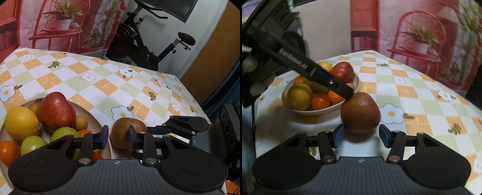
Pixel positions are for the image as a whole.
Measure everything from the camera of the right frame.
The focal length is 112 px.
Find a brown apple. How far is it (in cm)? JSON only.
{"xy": [360, 111], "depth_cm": 12.6}
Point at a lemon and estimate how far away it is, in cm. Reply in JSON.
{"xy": [300, 97], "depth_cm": 17.7}
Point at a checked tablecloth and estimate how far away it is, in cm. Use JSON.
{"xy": [414, 92], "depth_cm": 27.1}
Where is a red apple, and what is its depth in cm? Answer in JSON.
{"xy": [344, 70], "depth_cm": 23.7}
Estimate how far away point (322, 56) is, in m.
1.171
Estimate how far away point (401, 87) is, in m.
0.288
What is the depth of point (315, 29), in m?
0.972
